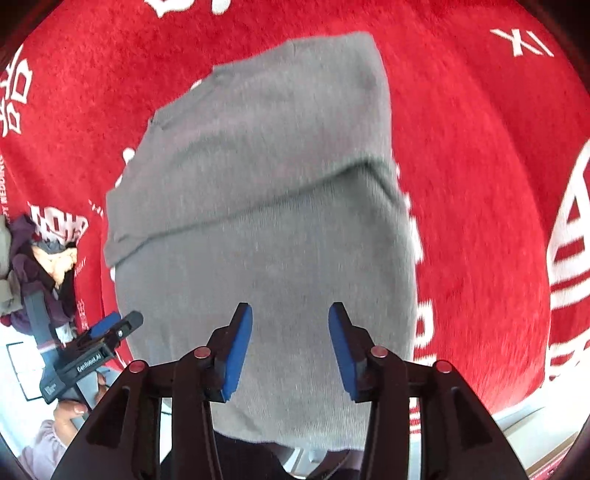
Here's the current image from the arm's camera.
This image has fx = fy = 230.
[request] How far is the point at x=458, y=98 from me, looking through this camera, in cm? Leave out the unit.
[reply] 11.6
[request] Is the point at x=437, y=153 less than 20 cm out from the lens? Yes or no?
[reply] yes
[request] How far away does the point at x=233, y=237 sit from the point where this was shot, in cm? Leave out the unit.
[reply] 17.9
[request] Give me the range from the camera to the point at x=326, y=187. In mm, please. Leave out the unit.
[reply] 143
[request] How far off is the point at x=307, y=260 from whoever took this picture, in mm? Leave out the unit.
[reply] 151
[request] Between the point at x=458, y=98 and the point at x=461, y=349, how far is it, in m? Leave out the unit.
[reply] 0.193
